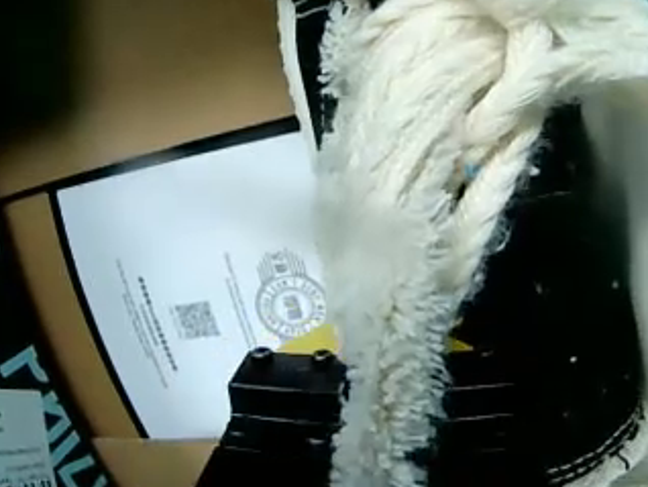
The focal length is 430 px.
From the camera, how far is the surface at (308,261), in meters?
Looks like 0.143 m.
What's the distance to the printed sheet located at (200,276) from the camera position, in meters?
Its depth is about 0.148 m.
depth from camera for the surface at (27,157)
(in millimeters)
Somewhere near 142 mm.
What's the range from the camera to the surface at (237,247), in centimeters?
Around 14.4 cm.
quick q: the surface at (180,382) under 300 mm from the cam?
Yes.
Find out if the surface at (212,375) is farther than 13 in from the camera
No.
